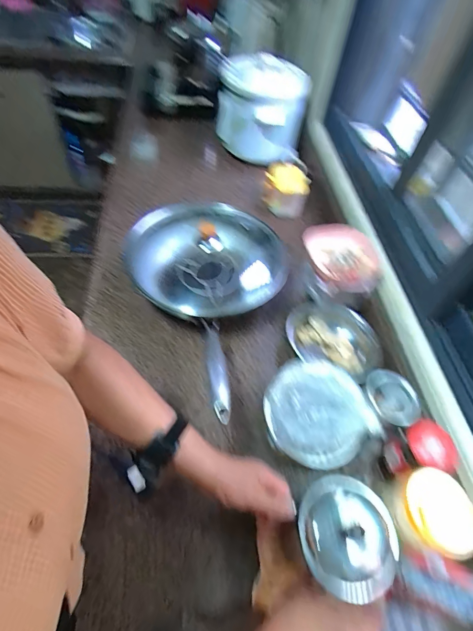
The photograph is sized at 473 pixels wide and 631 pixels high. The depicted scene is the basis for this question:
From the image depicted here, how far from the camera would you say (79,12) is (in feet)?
5.779

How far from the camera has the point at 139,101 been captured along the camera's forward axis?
1.298 metres

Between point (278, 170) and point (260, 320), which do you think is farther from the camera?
point (278, 170)

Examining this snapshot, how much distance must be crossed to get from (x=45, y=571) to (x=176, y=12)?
80.58 inches

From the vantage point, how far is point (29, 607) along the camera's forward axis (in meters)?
0.217

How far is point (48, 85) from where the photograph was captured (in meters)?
1.931

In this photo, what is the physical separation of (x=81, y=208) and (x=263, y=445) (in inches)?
74.54

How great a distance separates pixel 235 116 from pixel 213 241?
21.51 inches

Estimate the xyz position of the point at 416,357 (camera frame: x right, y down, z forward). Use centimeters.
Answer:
(33.7, 7.9, 64.9)

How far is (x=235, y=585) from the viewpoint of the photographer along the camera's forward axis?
483 mm

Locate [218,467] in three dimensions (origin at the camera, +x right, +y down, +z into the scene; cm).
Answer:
(-2.3, 19.2, 43.9)

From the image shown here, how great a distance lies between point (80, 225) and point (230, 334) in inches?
63.77

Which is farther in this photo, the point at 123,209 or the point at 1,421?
the point at 123,209

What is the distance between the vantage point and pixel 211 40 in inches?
43.65

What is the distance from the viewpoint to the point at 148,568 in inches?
19.20

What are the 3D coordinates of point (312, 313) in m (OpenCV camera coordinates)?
(0.164, -0.004, 0.748)

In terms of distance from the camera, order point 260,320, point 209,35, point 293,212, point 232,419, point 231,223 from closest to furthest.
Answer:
1. point 232,419
2. point 260,320
3. point 231,223
4. point 293,212
5. point 209,35

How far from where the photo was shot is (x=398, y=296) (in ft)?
2.192

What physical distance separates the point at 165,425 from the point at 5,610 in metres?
0.244

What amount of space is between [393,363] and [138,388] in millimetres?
488

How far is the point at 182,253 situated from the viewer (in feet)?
2.653

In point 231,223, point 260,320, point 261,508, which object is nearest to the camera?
point 261,508

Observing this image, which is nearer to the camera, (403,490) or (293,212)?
(403,490)
